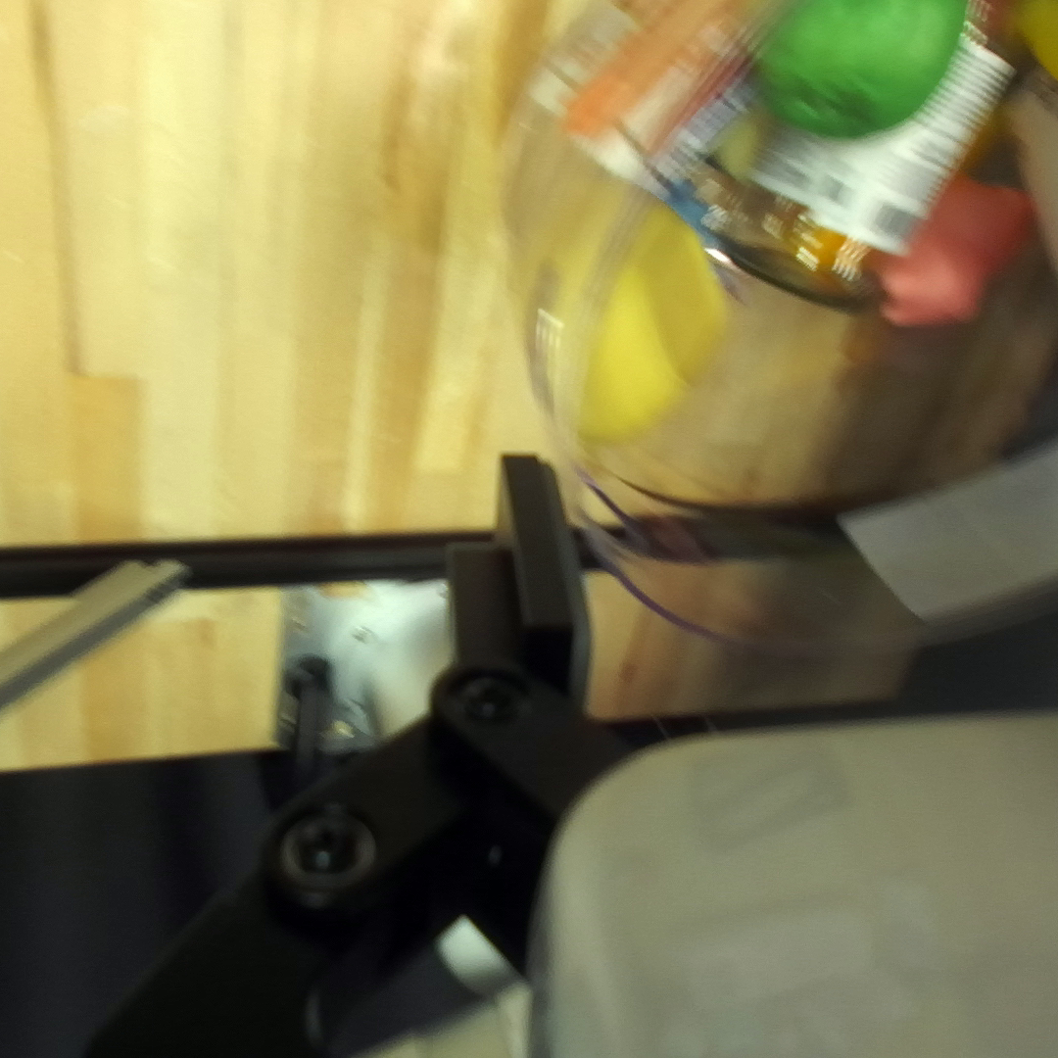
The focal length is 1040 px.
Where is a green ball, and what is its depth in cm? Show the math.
Pixel: (859, 53)
Opposite edges: (757, 69), (946, 69)
Span in pixels = 946 - 757 = 189 px
Physical span ~ 6.1 cm
Distance from the camera = focal length * physical span / span in pixels = 1040 * 6.1 / 189 = 33.6 cm
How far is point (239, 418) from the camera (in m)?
0.523
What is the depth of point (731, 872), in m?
0.068
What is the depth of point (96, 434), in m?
0.508
